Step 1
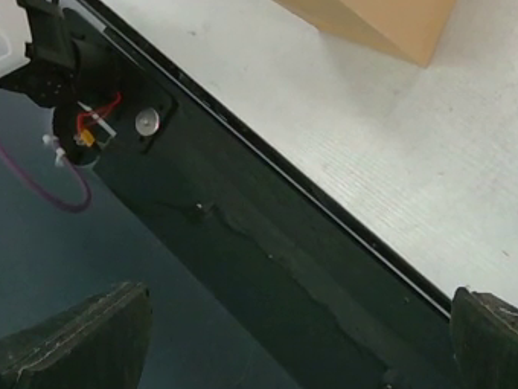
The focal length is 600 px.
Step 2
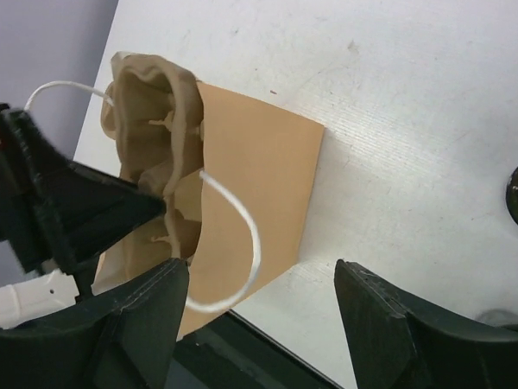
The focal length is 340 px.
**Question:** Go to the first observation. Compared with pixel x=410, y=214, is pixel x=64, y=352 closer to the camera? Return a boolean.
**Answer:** true

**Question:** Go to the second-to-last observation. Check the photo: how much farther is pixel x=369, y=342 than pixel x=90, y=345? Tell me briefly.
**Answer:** About 0.411 m.

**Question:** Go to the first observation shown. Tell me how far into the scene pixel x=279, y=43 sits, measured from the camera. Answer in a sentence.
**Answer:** I'd say 0.553 m.

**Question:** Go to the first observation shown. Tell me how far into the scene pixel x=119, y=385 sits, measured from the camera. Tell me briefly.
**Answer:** Maybe 0.124 m.

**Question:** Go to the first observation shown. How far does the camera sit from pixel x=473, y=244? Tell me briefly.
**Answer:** Roughly 0.474 m from the viewpoint.

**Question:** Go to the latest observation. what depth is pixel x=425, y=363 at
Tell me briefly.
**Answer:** Approximately 0.074 m.

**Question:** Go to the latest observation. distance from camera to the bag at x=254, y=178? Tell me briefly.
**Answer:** Estimated at 0.317 m.

